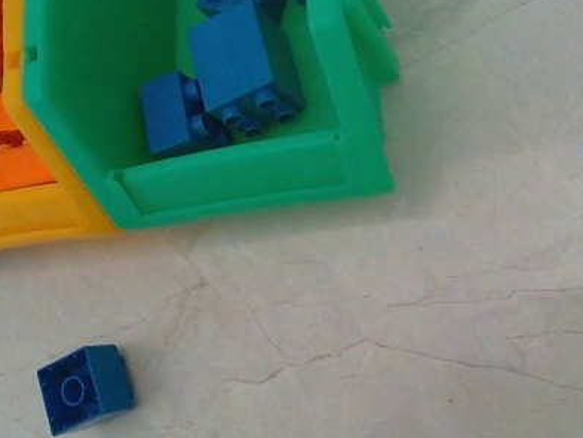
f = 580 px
With pixel x growing to the right, is the x of the blue lego at pixel (88, 385) minus the x of the blue brick at pixel (180, 126) negative or positive?
Answer:
negative
Once the picture is rotated 180 degrees, which would have the smaller top-origin y pixel value, the blue brick at pixel (180, 126) or the blue lego at pixel (88, 385)?
Answer:
the blue lego
Suppose I rotate this shot 90° clockwise to make it portrait. Will the blue lego at pixel (88, 385) sit higher or lower in the frame than the blue brick at pixel (180, 126)?
Answer:
higher
If you slide a card upward over the picture from the bottom, which of the blue brick at pixel (180, 126) or the blue lego at pixel (88, 385) disappears later?
Answer:
the blue brick
